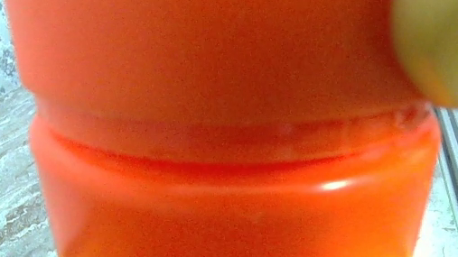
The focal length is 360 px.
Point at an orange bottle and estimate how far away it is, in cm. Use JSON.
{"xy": [234, 135], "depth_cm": 4.2}
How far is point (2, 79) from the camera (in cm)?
63.0
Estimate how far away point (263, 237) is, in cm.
4.4
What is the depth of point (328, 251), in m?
0.04
